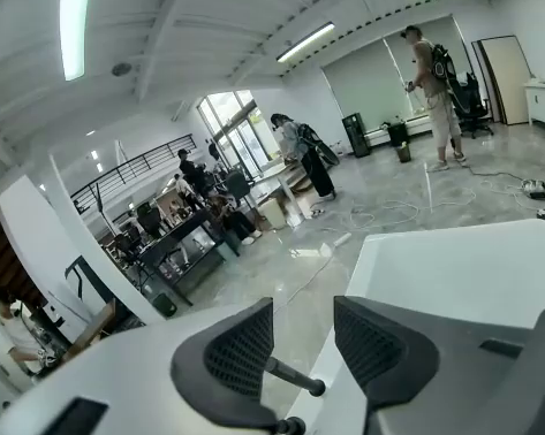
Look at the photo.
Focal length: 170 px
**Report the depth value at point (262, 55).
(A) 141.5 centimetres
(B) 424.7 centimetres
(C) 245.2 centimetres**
C

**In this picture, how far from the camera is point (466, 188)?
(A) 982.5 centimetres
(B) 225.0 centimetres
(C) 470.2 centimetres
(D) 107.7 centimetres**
D

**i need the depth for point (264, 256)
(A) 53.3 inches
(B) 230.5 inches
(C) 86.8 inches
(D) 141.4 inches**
C

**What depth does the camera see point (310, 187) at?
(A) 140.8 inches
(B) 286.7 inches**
A

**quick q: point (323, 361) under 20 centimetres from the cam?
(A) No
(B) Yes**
A

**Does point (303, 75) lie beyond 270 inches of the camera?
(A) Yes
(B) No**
B

